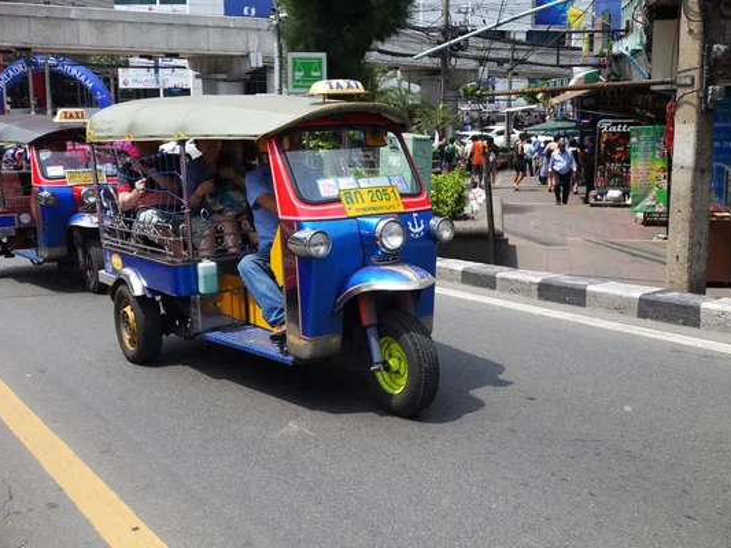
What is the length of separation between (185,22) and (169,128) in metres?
25.9

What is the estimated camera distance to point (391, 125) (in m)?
5.73

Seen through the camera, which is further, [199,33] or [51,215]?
[199,33]

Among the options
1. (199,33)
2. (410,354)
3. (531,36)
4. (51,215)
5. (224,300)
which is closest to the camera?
(410,354)

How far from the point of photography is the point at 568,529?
148 inches

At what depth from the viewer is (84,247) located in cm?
995

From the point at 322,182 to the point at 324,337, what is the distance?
3.22 ft

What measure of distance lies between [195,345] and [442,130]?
84.6 ft

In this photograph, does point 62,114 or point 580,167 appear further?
point 580,167

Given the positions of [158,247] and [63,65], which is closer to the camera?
[158,247]

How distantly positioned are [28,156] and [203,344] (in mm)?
5218

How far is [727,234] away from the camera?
9.79 meters

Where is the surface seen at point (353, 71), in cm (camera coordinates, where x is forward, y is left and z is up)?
(1746, 26, 420)

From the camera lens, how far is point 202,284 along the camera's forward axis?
19.7ft

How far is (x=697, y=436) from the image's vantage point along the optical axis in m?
4.86

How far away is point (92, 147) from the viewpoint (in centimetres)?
708

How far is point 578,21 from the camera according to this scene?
28778 millimetres

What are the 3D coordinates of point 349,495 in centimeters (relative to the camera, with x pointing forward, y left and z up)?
(418, 8, -110)

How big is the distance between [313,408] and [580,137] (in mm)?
21972

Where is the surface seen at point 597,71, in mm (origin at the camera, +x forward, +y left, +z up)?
(23497, -6517, 5688)

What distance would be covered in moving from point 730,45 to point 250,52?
25.6 m

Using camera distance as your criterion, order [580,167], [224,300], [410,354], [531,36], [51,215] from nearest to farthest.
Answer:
[410,354] → [224,300] → [51,215] → [580,167] → [531,36]

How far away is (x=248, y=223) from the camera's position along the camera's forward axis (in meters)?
6.39
